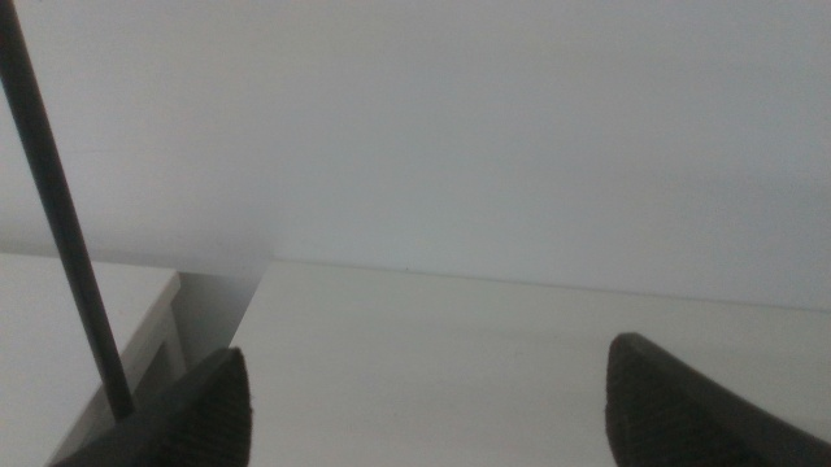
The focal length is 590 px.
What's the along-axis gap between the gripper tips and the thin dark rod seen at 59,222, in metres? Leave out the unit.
0.270
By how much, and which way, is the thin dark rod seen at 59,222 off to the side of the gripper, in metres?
left by 0.239
